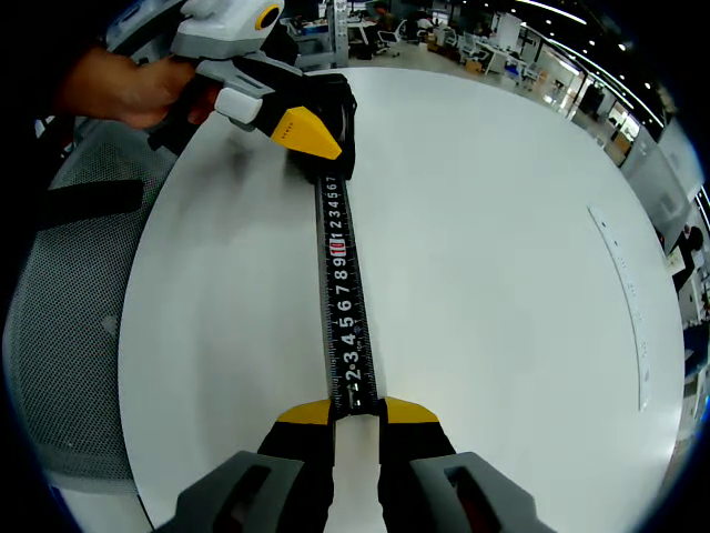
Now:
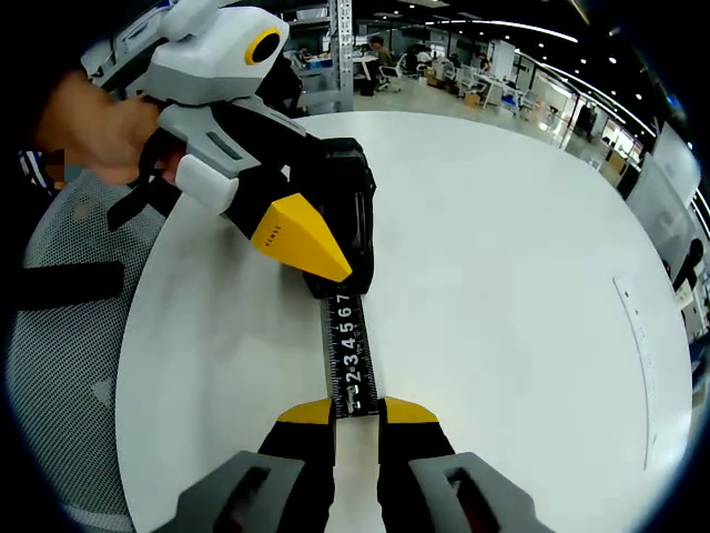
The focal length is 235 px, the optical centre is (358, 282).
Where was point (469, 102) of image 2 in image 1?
[470, 69]
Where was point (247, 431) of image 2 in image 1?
[243, 291]
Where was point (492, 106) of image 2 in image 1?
[493, 73]
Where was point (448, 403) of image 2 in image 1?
[416, 264]
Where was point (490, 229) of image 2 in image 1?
[459, 151]
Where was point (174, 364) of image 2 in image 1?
[185, 253]
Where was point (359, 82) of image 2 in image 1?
[357, 47]
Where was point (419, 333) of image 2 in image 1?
[390, 211]
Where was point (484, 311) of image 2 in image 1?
[448, 202]
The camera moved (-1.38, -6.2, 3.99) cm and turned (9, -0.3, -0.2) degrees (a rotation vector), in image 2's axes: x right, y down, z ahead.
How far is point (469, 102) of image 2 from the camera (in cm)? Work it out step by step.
Same point in image 1: (470, 69)
Lens distortion: too large to triangulate
Depth ≈ 269.7 cm
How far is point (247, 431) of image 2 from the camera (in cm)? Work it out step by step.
Same point in image 1: (243, 291)
Lens distortion: too large to triangulate
Depth ≈ 11.3 cm
